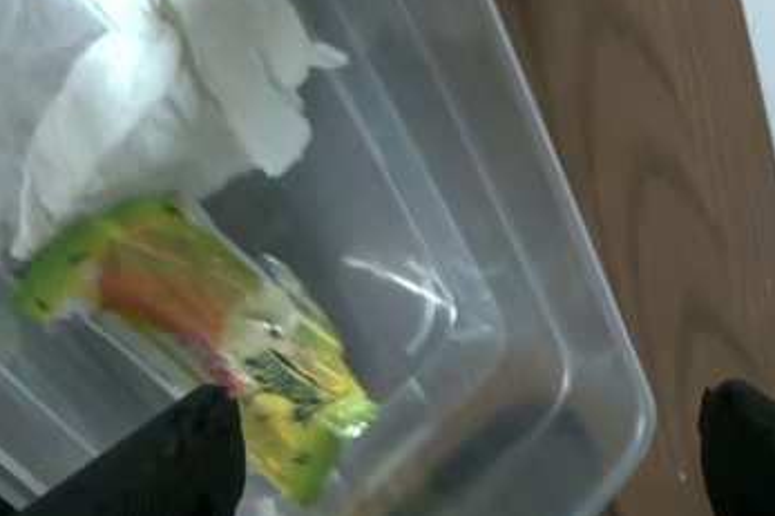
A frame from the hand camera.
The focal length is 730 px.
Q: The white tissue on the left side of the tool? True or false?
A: true
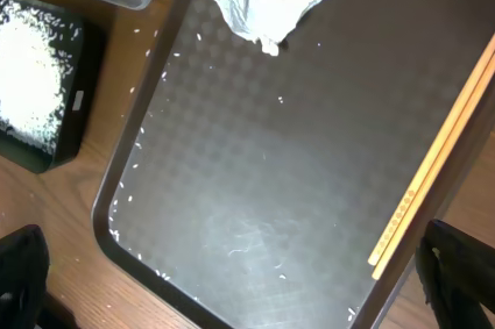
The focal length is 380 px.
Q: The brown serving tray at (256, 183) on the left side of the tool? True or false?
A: false
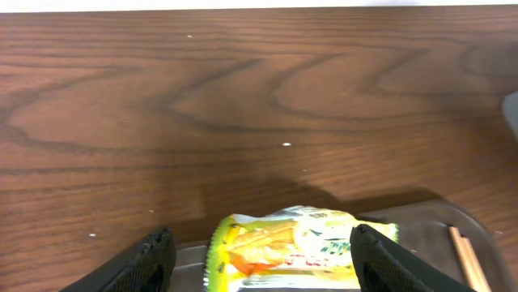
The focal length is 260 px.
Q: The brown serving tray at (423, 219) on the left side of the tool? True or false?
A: false
